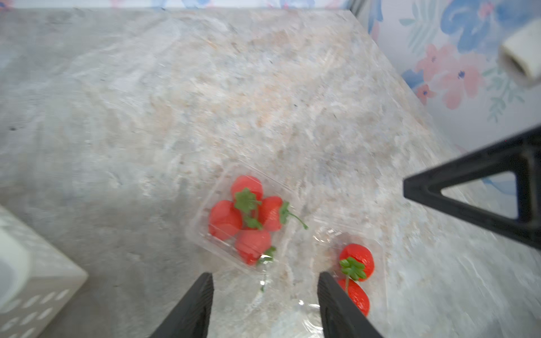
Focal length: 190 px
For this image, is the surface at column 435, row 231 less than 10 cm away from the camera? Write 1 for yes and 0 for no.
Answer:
0
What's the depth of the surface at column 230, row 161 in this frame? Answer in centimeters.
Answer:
Relative to the camera, the surface at column 230, row 161 sits at a depth of 27.7 cm.
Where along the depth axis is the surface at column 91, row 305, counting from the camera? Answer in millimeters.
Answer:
The surface at column 91, row 305 appears at a camera distance of 186 mm.
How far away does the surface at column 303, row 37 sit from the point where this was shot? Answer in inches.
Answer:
The surface at column 303, row 37 sits 17.2 in from the camera.
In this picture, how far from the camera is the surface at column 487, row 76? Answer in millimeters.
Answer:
Seen from the camera, the surface at column 487, row 76 lies at a depth of 369 mm.
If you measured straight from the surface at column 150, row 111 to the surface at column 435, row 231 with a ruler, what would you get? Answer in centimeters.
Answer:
Measured point to point, the surface at column 150, row 111 and the surface at column 435, row 231 are 47.6 cm apart.
